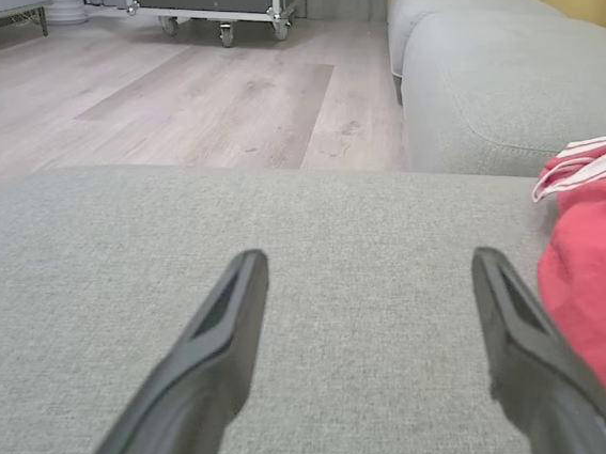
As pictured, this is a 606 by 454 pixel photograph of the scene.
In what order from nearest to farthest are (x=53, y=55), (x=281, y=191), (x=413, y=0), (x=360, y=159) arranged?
(x=281, y=191), (x=360, y=159), (x=413, y=0), (x=53, y=55)

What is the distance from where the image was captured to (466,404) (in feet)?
0.670

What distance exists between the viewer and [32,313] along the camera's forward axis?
0.276 m

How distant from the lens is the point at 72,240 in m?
0.338

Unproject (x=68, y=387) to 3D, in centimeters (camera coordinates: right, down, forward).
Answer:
(-9.7, 6.7, 23.0)

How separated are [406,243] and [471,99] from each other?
1.598ft

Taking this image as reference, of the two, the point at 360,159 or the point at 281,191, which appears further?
the point at 360,159

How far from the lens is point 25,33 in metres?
2.712

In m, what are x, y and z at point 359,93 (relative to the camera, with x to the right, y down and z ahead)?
(0.213, -0.497, 1.932)

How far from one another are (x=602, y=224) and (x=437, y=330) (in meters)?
0.094

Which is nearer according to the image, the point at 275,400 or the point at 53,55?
the point at 275,400

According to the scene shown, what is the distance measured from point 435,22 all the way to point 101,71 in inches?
53.59

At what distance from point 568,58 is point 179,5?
2050 millimetres

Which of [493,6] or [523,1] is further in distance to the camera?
[523,1]

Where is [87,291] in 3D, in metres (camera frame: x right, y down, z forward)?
(-0.113, 0.034, 0.290)

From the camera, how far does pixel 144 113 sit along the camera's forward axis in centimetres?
168.5

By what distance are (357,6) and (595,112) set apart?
3061 millimetres

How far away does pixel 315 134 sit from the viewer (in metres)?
1.542

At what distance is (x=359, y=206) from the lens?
0.360m

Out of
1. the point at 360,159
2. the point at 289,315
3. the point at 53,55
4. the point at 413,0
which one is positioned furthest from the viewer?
the point at 53,55

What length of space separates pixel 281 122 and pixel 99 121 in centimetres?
53.3

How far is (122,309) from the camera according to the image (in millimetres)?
272

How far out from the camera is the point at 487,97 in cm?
70.7
